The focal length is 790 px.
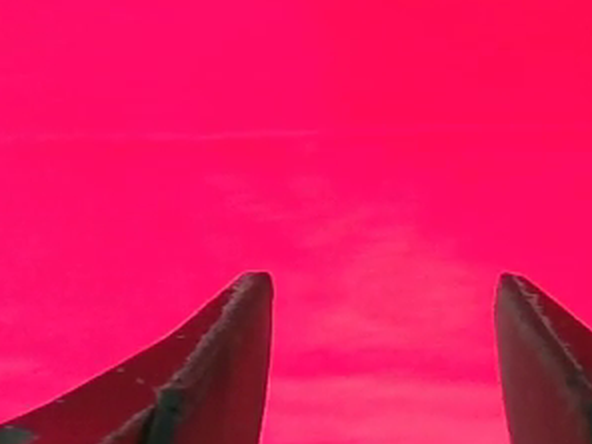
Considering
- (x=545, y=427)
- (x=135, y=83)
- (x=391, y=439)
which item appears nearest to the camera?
(x=545, y=427)

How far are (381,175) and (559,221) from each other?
0.050 metres

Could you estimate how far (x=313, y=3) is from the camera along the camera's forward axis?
203mm

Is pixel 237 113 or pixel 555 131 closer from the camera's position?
pixel 555 131

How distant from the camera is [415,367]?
241 mm

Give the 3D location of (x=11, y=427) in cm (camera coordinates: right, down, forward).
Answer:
(-2.9, 2.1, 8.6)

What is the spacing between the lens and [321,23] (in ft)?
0.670

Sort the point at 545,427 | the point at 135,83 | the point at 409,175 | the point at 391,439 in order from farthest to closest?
the point at 391,439, the point at 135,83, the point at 409,175, the point at 545,427

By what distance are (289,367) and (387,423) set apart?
0.121 feet

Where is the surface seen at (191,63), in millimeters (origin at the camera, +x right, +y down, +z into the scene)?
(-29, -45, 225)

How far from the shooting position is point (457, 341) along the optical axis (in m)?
0.231

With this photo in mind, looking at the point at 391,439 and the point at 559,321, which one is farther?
the point at 391,439

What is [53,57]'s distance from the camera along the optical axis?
243 millimetres

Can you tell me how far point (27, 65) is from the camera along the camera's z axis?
249 millimetres

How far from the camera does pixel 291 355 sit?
10.20 inches

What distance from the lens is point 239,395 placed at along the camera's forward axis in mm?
120

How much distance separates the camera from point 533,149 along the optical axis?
195 millimetres

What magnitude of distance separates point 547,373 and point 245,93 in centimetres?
14.3

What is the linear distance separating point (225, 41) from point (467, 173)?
0.248ft

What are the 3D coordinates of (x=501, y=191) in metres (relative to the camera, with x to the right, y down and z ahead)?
(0.055, -0.008, 0.204)

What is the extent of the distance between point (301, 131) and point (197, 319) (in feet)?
0.352

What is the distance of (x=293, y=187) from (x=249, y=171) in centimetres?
1.4

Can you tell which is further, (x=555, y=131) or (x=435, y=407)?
(x=435, y=407)
